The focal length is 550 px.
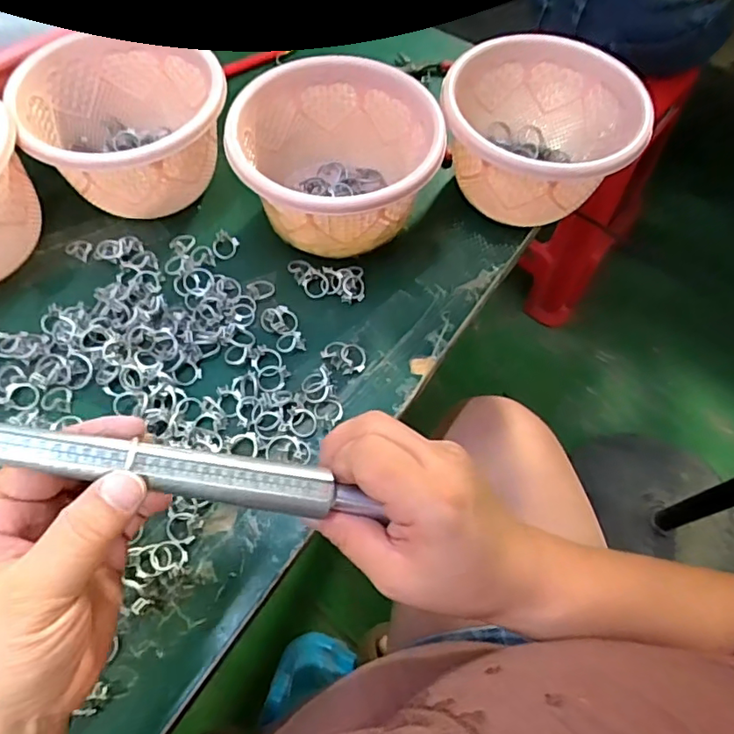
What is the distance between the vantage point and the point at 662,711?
0.595 feet

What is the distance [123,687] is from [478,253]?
1.212ft

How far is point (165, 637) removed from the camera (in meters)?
0.304

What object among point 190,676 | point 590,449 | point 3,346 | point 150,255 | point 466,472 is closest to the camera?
point 466,472

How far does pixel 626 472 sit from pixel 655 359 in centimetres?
27.7

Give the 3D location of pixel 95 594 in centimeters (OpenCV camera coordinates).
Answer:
(-11.5, 9.7, 23.2)

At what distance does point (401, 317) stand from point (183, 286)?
165 millimetres

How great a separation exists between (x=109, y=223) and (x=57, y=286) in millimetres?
69

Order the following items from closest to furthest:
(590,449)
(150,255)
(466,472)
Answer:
(466,472)
(150,255)
(590,449)

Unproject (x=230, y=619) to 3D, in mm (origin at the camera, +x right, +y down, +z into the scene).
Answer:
(-78, 144, 312)

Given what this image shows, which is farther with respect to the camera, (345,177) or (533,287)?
(533,287)

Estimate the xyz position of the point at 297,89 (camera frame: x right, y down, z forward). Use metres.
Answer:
(-0.053, -0.212, 0.416)

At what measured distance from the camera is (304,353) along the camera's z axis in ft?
1.281

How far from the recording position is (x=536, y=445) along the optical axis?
1.553 ft

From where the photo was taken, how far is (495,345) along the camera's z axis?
49.19 inches

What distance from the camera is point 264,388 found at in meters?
0.375

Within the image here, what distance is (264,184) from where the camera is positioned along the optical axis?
361mm

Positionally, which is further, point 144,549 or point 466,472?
point 144,549

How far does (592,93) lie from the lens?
0.432 meters

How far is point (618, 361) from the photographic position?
119.9cm

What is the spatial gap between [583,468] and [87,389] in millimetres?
1046

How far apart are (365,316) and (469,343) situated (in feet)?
2.858

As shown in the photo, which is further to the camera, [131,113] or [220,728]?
[220,728]
